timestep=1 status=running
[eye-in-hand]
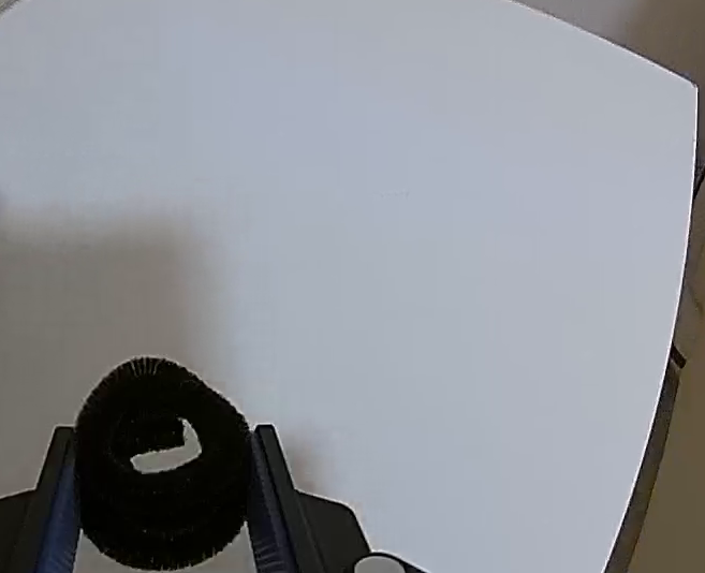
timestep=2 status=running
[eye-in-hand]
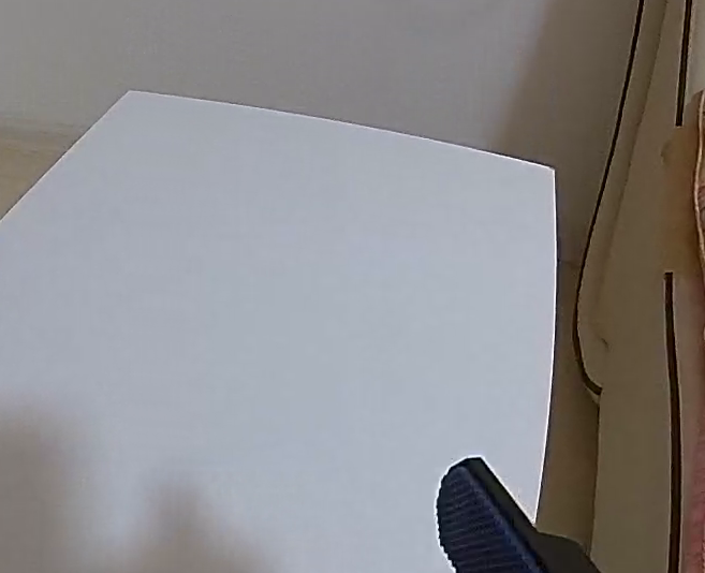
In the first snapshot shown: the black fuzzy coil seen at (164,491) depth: 11 centimeters
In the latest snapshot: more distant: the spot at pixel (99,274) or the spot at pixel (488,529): the spot at pixel (99,274)
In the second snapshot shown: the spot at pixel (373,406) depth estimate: 31 centimeters
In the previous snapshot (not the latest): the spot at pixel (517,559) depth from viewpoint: 17 centimeters
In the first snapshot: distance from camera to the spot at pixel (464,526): 18 centimeters
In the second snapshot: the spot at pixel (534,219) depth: 43 centimeters
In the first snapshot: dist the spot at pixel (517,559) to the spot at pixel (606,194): 15 centimeters
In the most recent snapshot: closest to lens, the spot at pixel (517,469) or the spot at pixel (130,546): the spot at pixel (130,546)
